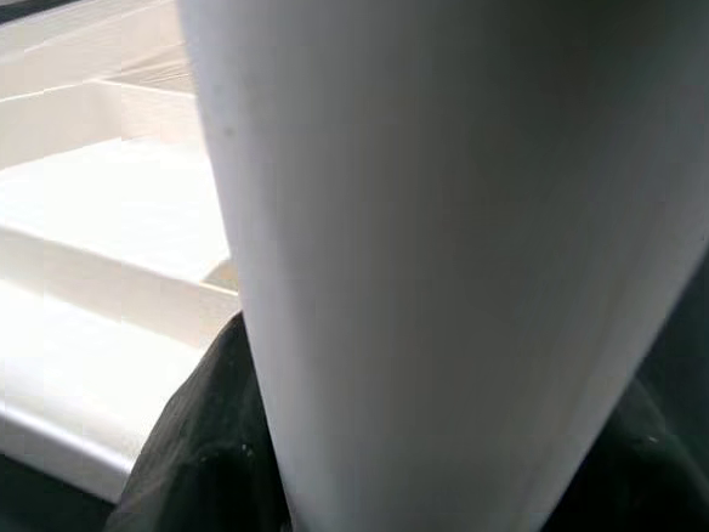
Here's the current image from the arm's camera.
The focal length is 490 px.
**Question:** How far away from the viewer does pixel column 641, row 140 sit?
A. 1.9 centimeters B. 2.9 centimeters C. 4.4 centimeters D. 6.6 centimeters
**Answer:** C. 4.4 centimeters

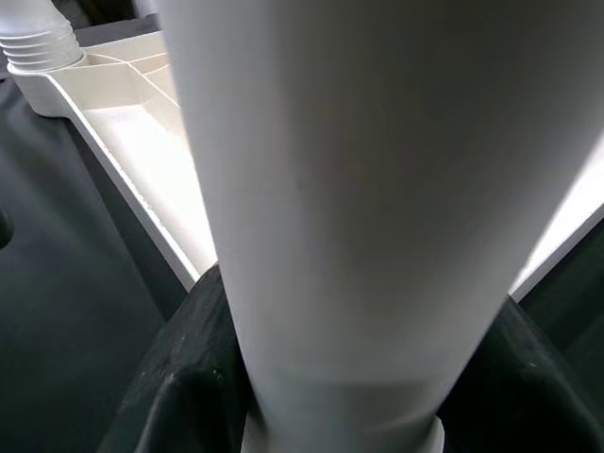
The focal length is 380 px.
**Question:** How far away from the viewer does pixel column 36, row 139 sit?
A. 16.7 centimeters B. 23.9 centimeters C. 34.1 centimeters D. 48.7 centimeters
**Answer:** C. 34.1 centimeters

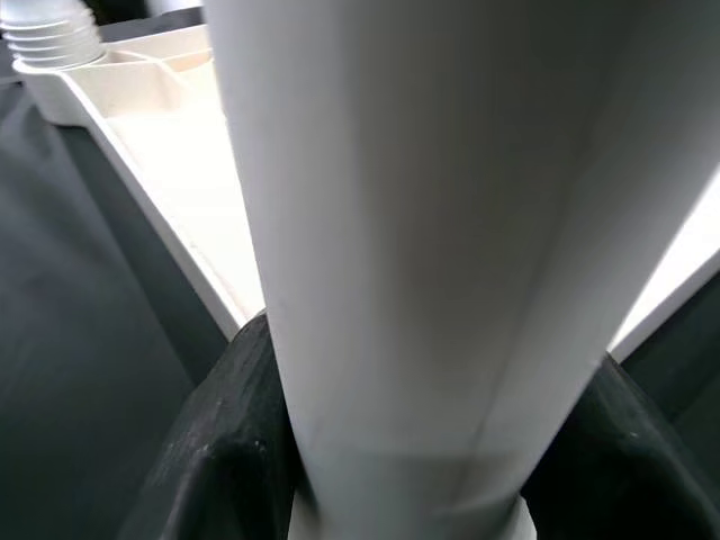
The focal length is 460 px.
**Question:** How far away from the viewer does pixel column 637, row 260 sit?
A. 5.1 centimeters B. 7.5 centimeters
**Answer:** A. 5.1 centimeters

